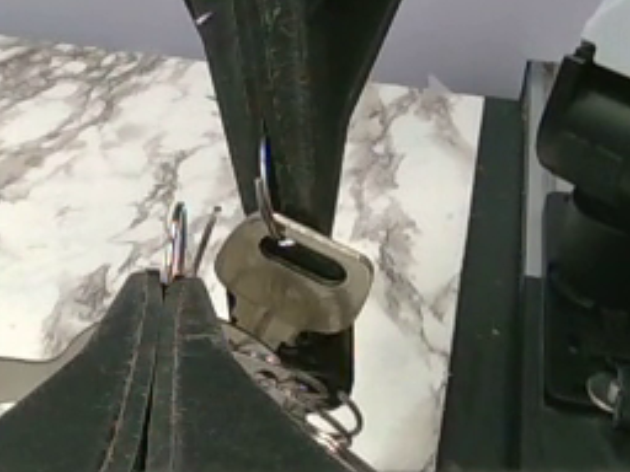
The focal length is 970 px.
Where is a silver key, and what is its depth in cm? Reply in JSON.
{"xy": [296, 281], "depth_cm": 15.9}
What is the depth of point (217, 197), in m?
0.65
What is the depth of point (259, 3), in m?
0.15
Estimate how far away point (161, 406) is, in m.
0.09
